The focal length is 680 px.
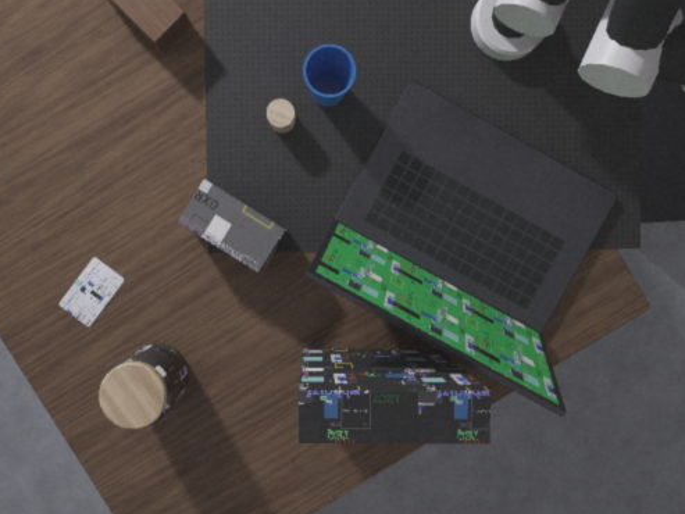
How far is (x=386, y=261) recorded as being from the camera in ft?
3.02

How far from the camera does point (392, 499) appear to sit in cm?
171.3

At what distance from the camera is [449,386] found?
73.0 centimetres

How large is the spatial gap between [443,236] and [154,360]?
16.86 inches

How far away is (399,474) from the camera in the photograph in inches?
67.43

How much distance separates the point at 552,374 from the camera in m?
0.87

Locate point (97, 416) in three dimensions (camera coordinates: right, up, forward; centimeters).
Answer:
(-35.2, -22.9, 97.1)

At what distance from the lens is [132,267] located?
969 mm

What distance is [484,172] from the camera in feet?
3.20

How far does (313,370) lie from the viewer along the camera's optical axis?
814 mm

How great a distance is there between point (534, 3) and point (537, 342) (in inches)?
17.07

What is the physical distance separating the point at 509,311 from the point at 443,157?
23.8cm

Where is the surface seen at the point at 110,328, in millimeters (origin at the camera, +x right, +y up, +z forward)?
(-332, -103, 969)

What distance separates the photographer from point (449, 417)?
0.71 m

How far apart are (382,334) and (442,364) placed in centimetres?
14.3

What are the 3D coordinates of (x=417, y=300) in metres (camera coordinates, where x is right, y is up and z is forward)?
(0.093, -0.055, 0.856)
